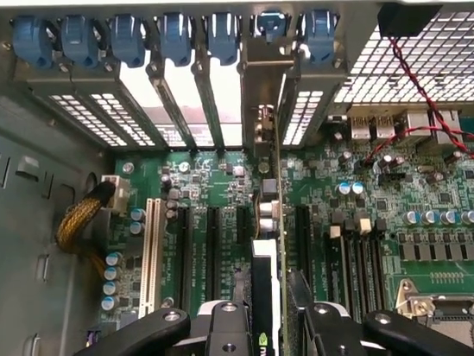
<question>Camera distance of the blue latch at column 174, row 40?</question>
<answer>The camera is 5.4in from the blue latch at column 174, row 40.</answer>
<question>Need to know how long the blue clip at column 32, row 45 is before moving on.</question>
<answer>I make the blue clip at column 32, row 45 about 0.8in.</answer>
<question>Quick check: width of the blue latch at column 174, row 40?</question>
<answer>roughly 0.5in</answer>
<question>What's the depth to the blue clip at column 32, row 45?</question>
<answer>Roughly 5.5in.</answer>
